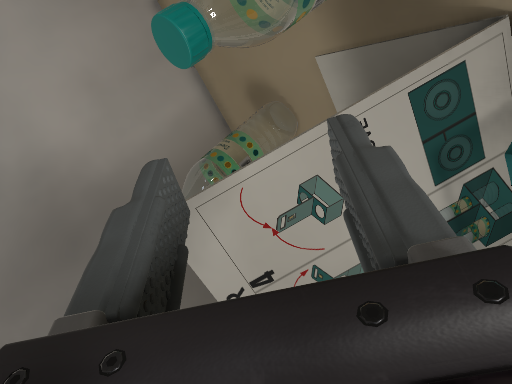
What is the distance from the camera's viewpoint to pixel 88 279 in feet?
0.32

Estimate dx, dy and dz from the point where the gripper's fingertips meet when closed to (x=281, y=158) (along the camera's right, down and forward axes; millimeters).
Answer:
(20, -16, 134)

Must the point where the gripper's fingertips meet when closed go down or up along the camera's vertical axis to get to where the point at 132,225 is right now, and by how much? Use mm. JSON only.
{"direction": "down", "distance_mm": 19}

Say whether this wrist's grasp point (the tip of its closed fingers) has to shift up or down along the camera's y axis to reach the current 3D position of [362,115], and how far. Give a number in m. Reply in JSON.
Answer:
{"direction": "up", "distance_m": 0.048}

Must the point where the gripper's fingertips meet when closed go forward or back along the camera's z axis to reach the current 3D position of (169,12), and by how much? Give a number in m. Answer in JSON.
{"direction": "forward", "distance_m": 0.046}

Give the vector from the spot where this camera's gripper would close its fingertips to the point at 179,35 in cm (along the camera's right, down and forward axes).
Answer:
(-3.9, -7.2, 4.6)

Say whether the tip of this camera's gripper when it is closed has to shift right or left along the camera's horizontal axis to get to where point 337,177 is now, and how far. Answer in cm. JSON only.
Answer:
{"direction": "right", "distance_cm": 3.3}

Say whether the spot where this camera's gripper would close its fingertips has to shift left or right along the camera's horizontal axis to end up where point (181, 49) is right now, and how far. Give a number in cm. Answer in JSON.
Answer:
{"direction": "left", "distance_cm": 3.9}

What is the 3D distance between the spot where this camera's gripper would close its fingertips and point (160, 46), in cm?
11.3

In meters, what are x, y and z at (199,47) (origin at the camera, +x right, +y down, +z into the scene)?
(-0.031, -0.078, 0.207)

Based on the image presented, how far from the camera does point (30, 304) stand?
1.682 ft

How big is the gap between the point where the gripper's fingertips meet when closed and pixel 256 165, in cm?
13.2

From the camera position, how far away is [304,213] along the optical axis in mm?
312

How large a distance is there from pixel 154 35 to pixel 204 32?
31 millimetres

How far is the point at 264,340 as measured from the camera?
60mm

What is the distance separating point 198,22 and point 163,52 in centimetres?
3.2

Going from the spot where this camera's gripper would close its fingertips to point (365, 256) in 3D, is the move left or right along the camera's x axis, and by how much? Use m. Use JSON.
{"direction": "right", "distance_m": 0.033}

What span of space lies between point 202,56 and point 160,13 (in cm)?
3.0

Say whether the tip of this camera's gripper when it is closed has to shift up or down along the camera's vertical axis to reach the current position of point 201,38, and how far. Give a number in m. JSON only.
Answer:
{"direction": "up", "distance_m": 0.073}

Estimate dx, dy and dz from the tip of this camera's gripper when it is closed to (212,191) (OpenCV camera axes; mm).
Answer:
(-32, 9, 133)
